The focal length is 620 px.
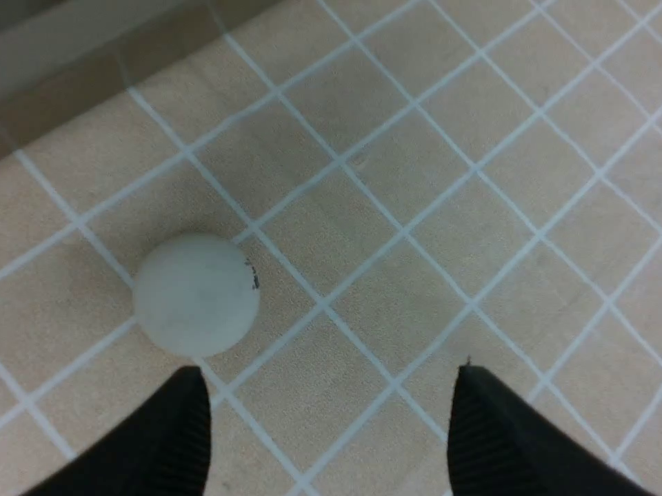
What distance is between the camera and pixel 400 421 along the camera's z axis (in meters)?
0.22

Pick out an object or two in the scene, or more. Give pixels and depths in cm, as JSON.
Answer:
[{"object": "logo ball", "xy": [196, 294], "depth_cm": 17.9}]

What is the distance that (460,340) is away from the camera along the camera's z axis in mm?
234

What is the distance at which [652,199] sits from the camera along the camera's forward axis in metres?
0.28

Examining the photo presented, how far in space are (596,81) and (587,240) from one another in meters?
0.09

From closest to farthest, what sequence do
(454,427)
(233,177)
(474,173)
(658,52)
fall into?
1. (454,427)
2. (233,177)
3. (474,173)
4. (658,52)

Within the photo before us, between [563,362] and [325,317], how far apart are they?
0.10m

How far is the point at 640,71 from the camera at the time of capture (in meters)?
0.31

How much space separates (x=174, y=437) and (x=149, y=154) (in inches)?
6.22

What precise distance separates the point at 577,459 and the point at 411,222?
169 millimetres

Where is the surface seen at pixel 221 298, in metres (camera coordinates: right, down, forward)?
(-0.032, 0.015, 0.181)

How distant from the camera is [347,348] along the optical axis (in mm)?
222

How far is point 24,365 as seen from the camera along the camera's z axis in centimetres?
19.4

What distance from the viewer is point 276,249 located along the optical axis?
0.23 m

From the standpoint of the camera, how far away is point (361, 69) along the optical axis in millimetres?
267

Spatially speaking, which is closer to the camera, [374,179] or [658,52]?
[374,179]

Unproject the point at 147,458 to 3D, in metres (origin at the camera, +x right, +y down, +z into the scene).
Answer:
(-0.024, 0.028, 0.082)

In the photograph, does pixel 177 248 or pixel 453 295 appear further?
pixel 453 295
